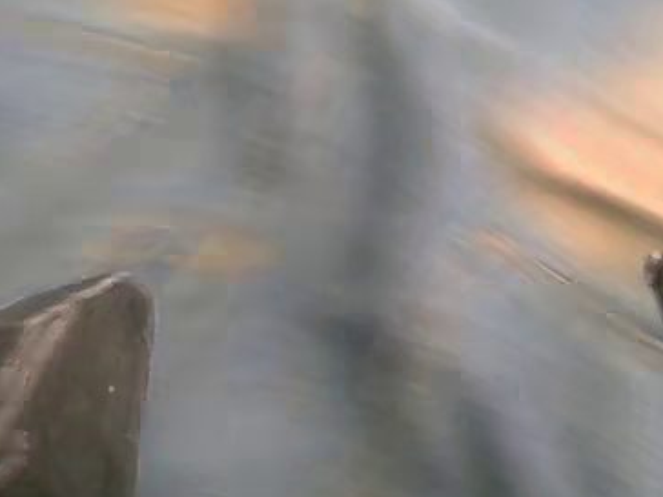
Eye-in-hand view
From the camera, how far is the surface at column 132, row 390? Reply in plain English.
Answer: The camera is separated from the surface at column 132, row 390 by 9.1 centimeters.
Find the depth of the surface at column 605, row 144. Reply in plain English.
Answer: Seen from the camera, the surface at column 605, row 144 lies at a depth of 26.0 centimeters.
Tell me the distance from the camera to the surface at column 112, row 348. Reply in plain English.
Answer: Measured from the camera, the surface at column 112, row 348 is 8.5 centimeters away.
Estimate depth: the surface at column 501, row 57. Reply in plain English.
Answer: The surface at column 501, row 57 is at a depth of 28.5 centimeters.
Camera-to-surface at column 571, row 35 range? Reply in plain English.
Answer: Measured from the camera, the surface at column 571, row 35 is 30.1 centimeters away.
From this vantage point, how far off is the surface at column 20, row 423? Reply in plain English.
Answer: The surface at column 20, row 423 appears at a camera distance of 6.4 centimeters.
